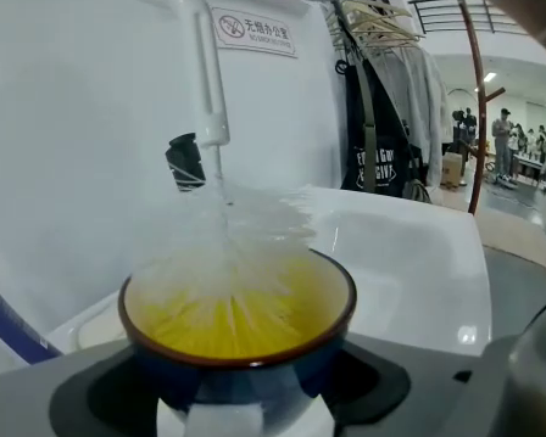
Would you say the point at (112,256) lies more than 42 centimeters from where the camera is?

Nope.

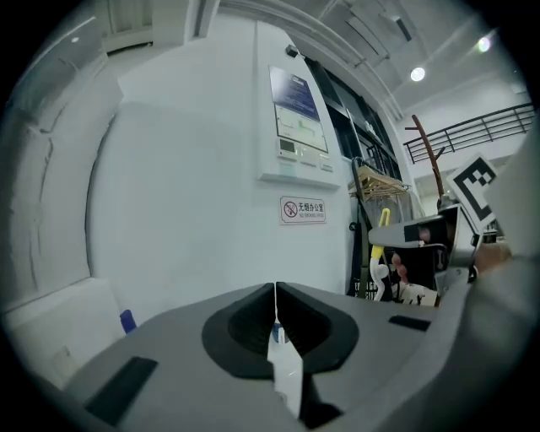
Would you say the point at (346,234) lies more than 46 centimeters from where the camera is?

Yep.

